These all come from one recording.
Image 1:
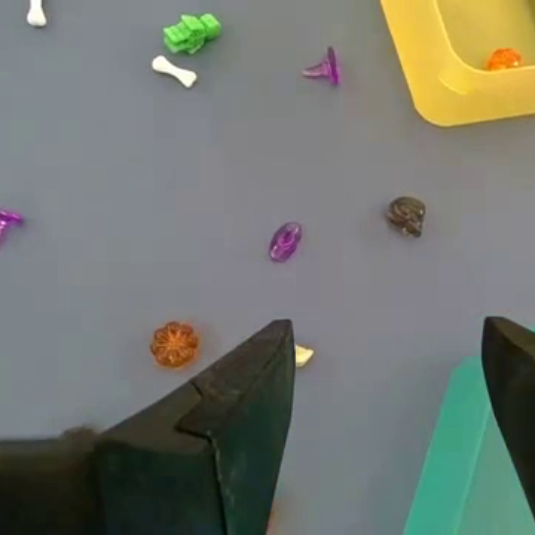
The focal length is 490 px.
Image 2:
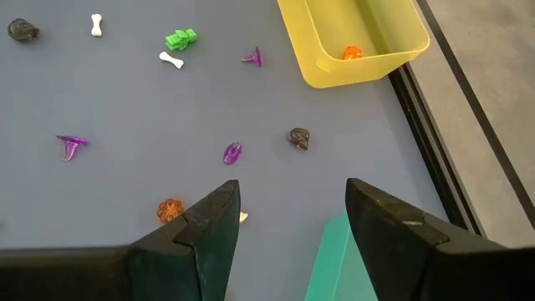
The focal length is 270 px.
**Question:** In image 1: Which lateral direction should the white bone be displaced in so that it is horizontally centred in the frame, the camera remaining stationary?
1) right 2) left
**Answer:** 1

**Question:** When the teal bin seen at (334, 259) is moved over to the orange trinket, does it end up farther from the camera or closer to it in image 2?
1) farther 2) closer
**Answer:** 1

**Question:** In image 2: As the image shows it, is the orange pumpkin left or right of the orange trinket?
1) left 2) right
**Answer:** 1

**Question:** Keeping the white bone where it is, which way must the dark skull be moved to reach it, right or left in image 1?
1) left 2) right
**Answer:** 1

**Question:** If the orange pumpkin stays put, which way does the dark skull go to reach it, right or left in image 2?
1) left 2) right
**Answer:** 1

